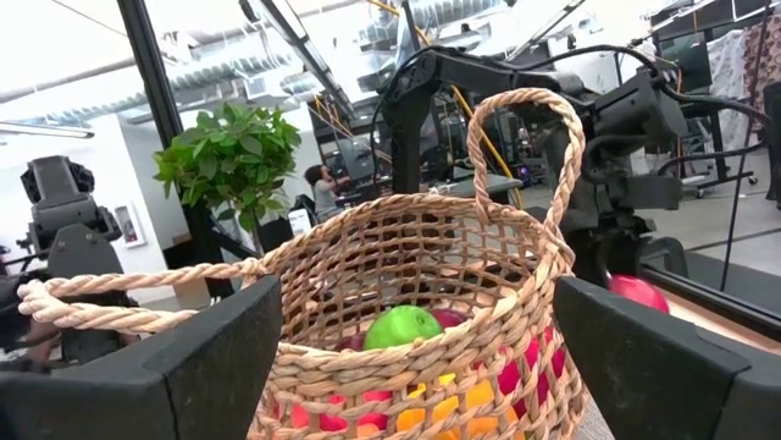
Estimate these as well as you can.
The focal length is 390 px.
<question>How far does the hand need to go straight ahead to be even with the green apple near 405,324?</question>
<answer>About 23.1 cm, forward only.</answer>
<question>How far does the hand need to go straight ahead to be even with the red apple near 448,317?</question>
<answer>About 29.7 cm, forward only.</answer>
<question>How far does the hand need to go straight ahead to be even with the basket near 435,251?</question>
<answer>About 32.8 cm, forward only.</answer>
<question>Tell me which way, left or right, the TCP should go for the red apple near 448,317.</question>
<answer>Hmm, right.</answer>
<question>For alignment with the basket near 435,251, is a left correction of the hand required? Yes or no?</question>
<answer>No</answer>
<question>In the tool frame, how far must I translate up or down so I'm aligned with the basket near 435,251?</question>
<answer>Move the gripper 13.8 cm down.</answer>
